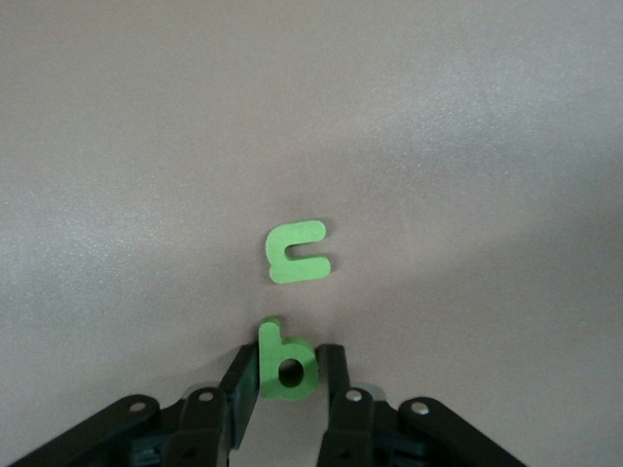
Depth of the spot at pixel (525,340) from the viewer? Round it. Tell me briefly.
Somewhere near 16 centimetres.
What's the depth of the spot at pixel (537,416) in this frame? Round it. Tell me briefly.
Approximately 16 centimetres.
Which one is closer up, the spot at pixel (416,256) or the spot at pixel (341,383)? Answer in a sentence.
That's the spot at pixel (341,383).
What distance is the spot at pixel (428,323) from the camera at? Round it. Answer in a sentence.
The depth is 16 centimetres.
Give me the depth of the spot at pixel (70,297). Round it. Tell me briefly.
Roughly 15 centimetres.
